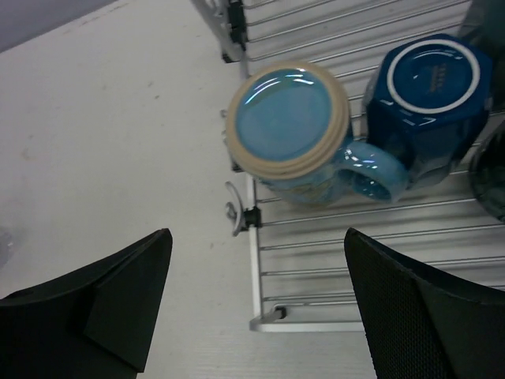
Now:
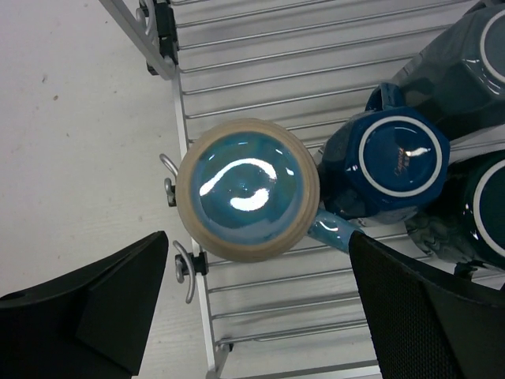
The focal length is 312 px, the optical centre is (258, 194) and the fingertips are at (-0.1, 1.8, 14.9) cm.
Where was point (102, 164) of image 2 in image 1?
[186, 146]
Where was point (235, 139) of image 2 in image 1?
[271, 78]
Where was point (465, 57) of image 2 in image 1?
out of view
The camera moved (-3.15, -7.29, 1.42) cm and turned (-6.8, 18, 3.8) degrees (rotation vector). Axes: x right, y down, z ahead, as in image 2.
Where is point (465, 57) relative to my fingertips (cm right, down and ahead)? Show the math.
Match in image 1: out of view, so can't triangulate
Depth ≈ 18.0 cm
Right of the camera ≈ 12.2 cm
Down from the camera ≈ -8.1 cm
Offset = (right, down, depth) - fingertips = (12.2, -8.1, 18.0) - (-0.1, 1.8, 14.9) = (12.3, -9.9, 3.1) cm
Would the fingertips close on that exact spot? no
